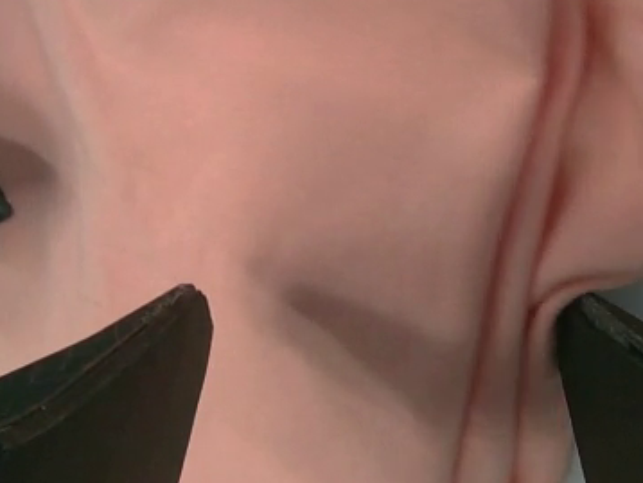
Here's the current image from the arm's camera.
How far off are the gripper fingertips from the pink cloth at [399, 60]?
approx 5.0 centimeters

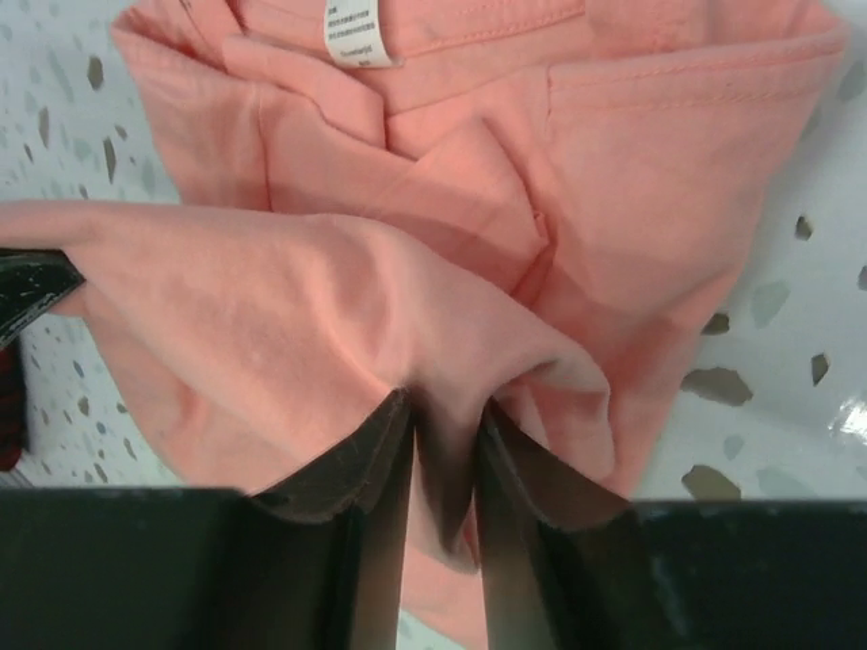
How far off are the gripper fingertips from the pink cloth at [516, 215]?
approx 6.3 centimeters

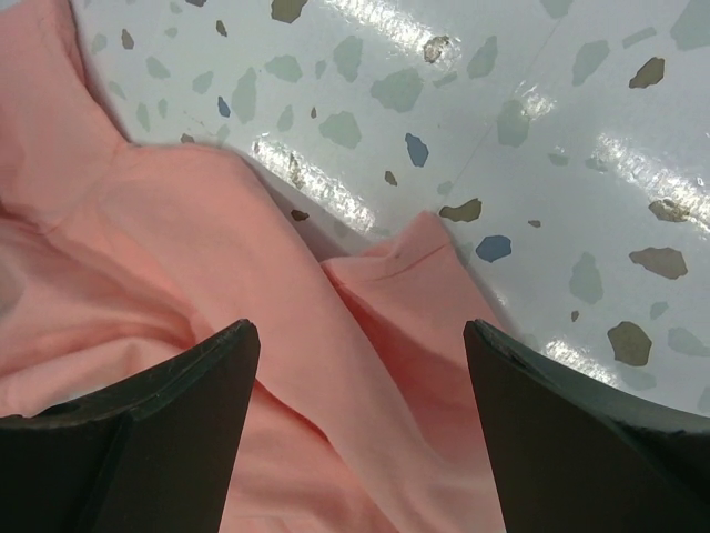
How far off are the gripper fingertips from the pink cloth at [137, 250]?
approx 17.7 centimeters

